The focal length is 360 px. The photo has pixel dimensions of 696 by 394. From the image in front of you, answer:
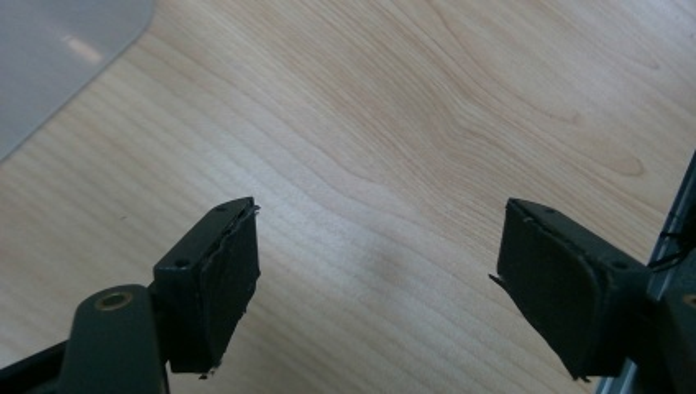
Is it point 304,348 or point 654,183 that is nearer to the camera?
point 304,348

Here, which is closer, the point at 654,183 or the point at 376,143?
the point at 376,143

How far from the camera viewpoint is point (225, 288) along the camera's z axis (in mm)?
77

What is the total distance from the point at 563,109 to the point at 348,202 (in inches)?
4.73

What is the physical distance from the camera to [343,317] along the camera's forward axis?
0.449ft

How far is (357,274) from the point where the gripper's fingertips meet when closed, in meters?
0.038

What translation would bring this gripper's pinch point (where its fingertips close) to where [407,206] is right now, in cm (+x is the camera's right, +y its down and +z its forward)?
(1.7, -0.3, 3.9)

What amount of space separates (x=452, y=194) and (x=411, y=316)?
0.054m

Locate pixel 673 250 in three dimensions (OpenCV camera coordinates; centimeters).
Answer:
(15.7, 2.6, 17.1)

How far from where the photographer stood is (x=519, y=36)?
0.596 feet

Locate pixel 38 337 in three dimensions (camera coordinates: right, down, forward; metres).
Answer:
(-0.104, 0.047, 0.119)

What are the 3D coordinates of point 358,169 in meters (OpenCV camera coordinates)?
(0.005, -0.011, 0.151)

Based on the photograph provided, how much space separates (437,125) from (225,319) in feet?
0.406

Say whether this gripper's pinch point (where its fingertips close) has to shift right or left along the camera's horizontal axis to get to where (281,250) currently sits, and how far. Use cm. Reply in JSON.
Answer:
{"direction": "left", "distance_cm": 3.4}

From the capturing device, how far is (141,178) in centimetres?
13.6

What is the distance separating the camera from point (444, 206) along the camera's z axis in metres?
0.154

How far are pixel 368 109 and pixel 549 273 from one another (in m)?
0.104

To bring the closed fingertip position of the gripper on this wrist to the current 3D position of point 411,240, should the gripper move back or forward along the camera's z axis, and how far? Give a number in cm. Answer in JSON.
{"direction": "forward", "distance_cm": 3.6}

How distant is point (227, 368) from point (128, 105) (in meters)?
0.108

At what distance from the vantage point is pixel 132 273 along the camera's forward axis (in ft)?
0.420

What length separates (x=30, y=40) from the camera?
0.456 ft

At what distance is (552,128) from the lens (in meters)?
0.173

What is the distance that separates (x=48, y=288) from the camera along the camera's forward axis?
12.3cm

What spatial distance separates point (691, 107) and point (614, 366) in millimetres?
199

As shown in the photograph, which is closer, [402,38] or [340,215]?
[340,215]
